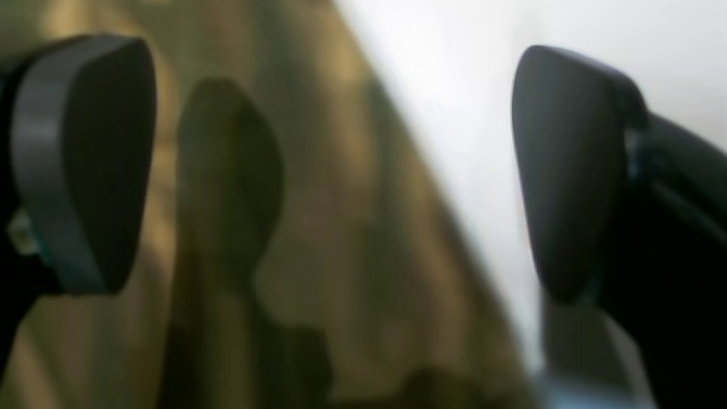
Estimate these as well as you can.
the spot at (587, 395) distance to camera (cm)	12
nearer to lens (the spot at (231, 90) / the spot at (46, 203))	spot at (46, 203)
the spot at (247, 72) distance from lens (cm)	11
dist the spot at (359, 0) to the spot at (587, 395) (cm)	9
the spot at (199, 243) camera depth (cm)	11
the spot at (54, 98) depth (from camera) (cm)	7
